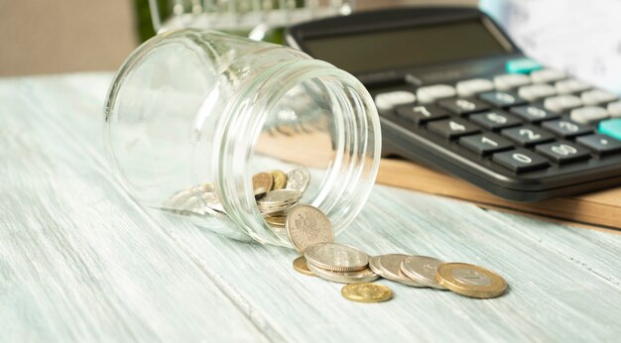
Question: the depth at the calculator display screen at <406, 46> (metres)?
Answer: 0.587 metres

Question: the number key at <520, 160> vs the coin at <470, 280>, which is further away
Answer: the number key

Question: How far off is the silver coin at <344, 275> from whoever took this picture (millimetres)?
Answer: 407 millimetres

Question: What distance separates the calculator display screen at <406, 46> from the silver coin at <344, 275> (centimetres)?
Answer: 20.6 centimetres

